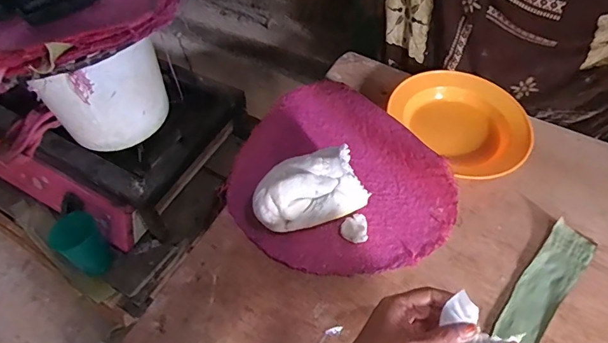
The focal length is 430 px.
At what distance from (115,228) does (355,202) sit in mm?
466

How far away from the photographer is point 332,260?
0.59 m

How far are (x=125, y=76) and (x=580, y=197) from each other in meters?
0.72

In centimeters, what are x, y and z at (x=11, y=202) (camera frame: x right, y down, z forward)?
(-65.7, 6.9, 94.4)

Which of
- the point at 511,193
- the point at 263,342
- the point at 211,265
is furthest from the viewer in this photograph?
the point at 511,193

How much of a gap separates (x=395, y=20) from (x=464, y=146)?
246 mm

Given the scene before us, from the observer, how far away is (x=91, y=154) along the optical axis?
2.562 feet

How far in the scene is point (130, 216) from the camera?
0.79 metres

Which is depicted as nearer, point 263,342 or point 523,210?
point 263,342

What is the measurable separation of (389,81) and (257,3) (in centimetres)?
50.9

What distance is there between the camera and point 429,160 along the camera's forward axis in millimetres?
604

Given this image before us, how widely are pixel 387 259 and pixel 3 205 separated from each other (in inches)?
33.10

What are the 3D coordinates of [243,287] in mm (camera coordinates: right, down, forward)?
(-80, 152, 572)

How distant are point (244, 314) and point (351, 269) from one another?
149 millimetres

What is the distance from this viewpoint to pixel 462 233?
0.62 meters

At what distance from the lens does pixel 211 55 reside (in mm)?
1170

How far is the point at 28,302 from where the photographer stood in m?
1.54

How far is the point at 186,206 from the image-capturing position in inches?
35.80

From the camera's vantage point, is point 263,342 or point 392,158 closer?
point 263,342

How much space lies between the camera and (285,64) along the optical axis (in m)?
1.01

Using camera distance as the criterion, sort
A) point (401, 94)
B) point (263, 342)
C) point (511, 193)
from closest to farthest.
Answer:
1. point (263, 342)
2. point (511, 193)
3. point (401, 94)

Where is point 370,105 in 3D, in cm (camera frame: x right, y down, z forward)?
(10.6, -10.5, 68.5)

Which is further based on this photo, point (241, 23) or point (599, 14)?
point (241, 23)
